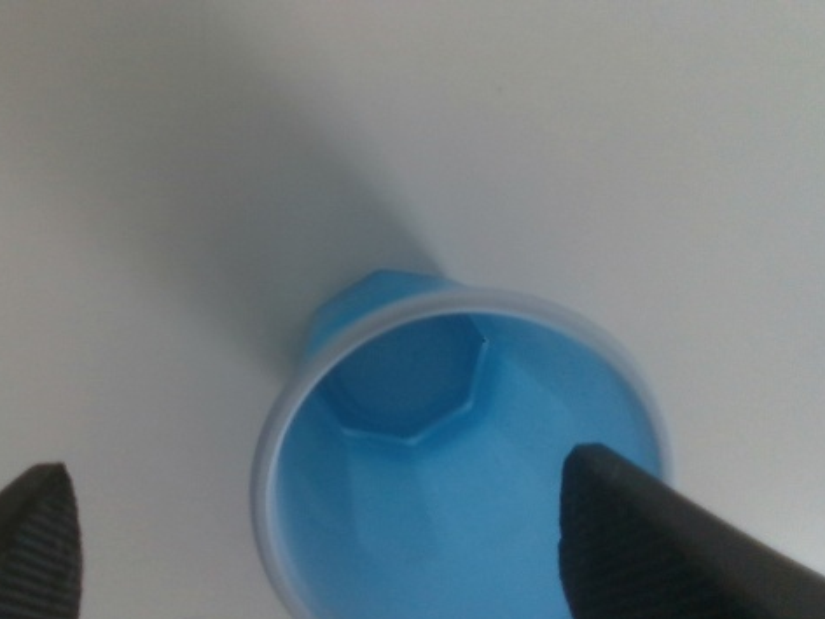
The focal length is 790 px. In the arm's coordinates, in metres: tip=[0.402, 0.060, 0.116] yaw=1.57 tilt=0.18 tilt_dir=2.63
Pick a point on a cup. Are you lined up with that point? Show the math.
Cup: pixel (460, 378)
Going straight down, the gripper lands at: (284, 359)
Gap right in the picture ~ 0.047 m
Gap up in the picture ~ -0.008 m
Picture right, in the arm's axes = (cos(yaw), sin(yaw)) = (cos(1.57), sin(1.57)) = (0.001, 1.000)
Picture up, in the arm's axes = (-sin(yaw), cos(yaw)) = (-1.000, 0.001)
Move = gap right * picture right + gap up * picture up = 0.047 * (0.001, 1.000) + (-0.008) * (-1.000, 0.001) = (0.008, 0.047) m
New position = tip + move = (0.402, 0.060) + (0.008, 0.047) = (0.410, 0.107) m
Length of the move = sqrt(0.008**2 + 0.047**2) = 0.048 m
Lined up (within 0.02 m)? 0.048 >= 0.02, so no
